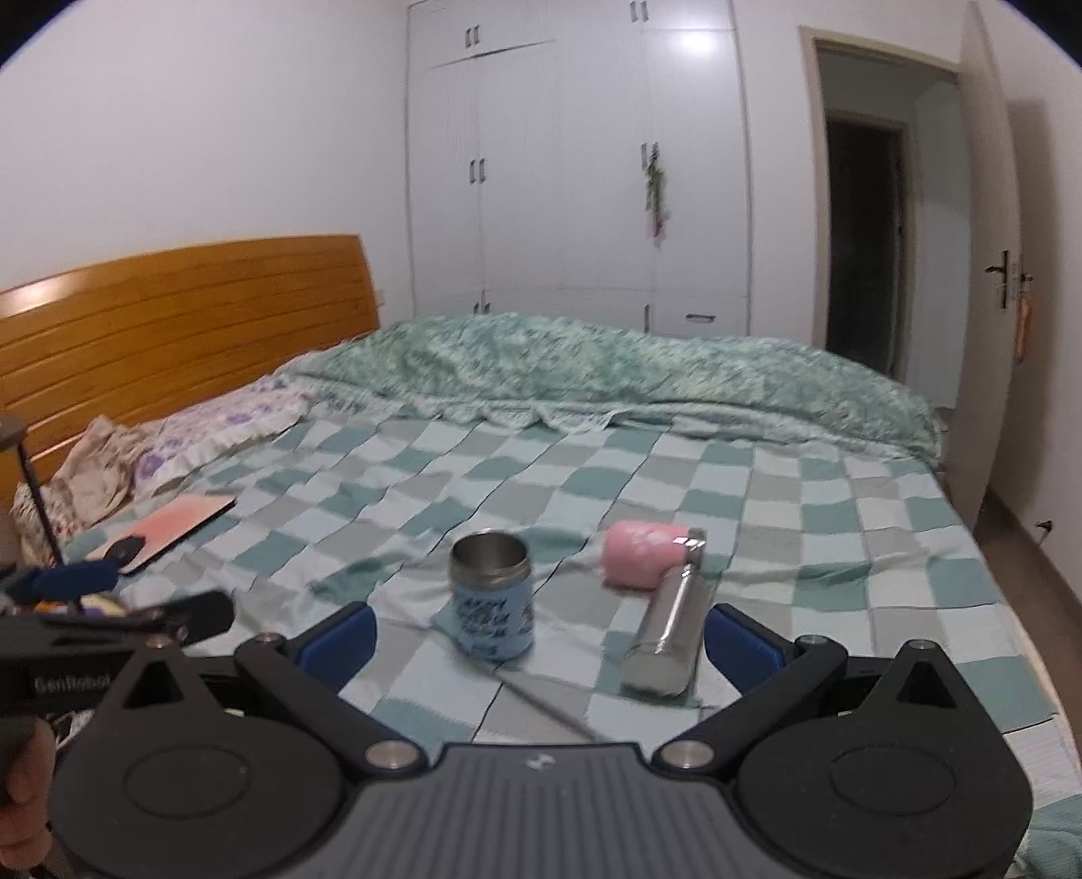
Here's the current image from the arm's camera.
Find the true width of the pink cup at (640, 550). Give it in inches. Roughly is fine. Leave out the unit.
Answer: 4
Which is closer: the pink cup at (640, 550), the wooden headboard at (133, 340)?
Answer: pink cup
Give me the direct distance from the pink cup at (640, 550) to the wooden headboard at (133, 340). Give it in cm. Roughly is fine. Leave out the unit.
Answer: 148
